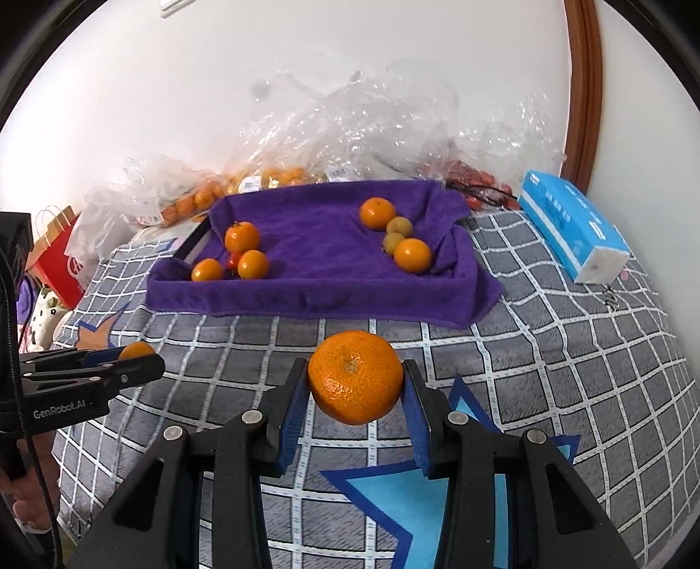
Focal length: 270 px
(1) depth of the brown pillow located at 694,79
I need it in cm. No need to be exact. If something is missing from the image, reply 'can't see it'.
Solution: can't see it
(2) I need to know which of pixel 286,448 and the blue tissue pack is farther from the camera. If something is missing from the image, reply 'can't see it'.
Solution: The blue tissue pack
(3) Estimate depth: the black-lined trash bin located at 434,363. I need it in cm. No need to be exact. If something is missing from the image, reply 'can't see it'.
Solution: can't see it
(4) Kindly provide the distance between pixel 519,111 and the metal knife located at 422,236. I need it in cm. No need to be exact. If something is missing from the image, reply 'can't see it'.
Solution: can't see it
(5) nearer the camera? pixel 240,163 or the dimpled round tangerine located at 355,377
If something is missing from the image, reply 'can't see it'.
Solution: The dimpled round tangerine located at 355,377
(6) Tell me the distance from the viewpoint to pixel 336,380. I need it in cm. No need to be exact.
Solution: 10 centimeters
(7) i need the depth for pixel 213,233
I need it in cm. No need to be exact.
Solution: 34 centimeters
